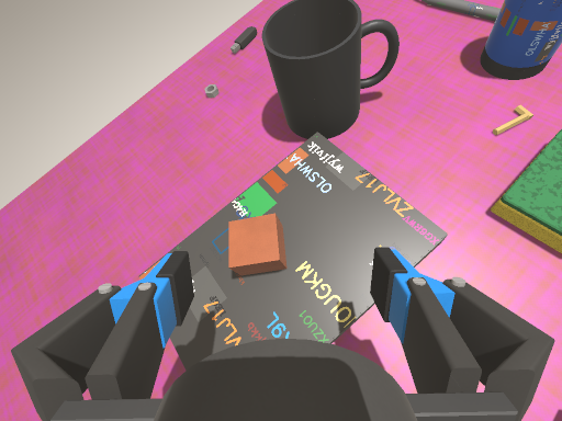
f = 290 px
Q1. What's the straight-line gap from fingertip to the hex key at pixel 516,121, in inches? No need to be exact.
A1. 11

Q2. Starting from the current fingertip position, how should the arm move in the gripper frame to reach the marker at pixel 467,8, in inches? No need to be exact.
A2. right by 9, then up by 7, then forward by 11

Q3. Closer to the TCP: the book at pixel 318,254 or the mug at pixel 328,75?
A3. book

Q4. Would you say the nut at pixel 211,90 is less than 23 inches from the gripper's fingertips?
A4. Yes

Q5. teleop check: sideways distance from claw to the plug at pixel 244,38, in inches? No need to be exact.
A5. left by 2

